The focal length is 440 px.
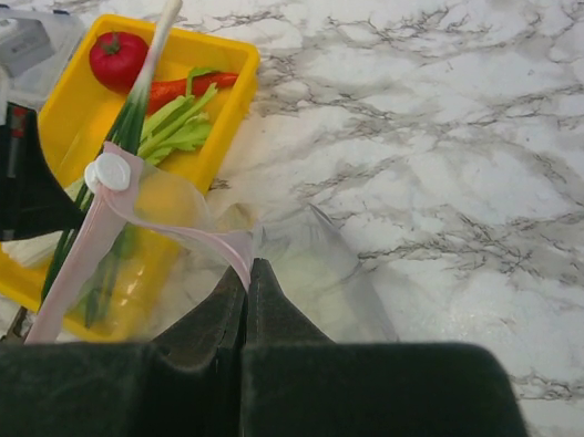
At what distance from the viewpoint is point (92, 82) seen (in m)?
0.568

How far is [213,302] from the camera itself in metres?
0.103

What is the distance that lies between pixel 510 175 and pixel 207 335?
462 millimetres

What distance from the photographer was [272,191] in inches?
20.05

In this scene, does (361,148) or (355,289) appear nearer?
(355,289)

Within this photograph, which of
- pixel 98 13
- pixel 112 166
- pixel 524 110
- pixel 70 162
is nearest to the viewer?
pixel 112 166

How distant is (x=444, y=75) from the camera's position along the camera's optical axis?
0.516m

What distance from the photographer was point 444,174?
1.576 feet

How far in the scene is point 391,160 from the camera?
19.52 inches

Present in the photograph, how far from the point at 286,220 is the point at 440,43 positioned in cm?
28.7

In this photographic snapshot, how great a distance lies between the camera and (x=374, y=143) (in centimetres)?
50.6

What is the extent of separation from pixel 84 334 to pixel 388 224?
34.0 centimetres

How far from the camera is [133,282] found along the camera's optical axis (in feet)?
1.513

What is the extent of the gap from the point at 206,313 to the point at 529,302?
41.8 centimetres

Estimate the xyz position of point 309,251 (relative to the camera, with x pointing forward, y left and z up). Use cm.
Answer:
(47.9, -1.9, -3.6)

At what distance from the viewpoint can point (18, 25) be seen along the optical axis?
0.907ft

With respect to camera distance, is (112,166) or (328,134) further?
(328,134)

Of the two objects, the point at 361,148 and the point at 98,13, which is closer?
the point at 361,148

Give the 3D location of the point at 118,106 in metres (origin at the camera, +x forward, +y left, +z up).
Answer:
(0.582, 0.239, 0.154)

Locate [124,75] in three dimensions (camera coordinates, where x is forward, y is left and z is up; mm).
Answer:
(537, 212, 182)

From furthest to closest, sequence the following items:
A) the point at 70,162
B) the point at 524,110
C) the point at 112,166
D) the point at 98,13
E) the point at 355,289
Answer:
the point at 98,13
the point at 70,162
the point at 524,110
the point at 355,289
the point at 112,166

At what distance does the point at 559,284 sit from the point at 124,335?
1.440ft

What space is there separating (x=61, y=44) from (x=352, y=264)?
1.699ft
